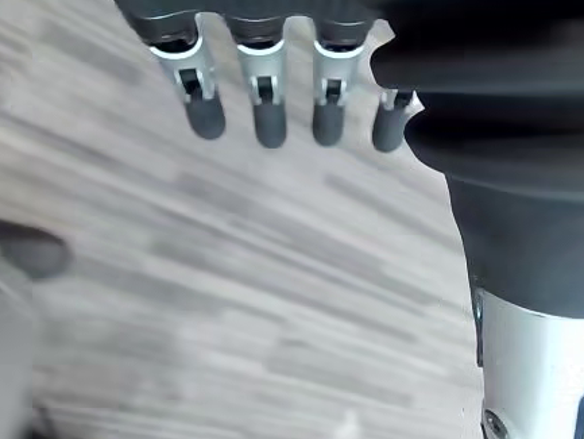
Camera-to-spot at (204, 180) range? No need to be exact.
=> 54 centimetres
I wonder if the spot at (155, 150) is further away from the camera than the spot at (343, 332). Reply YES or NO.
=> NO
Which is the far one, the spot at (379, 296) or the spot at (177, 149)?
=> The spot at (379, 296)
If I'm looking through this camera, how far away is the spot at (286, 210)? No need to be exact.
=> 60 centimetres
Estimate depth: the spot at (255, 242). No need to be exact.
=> 58 centimetres
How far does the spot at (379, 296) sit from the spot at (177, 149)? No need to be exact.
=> 40 centimetres
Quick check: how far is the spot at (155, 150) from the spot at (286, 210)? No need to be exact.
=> 20 centimetres
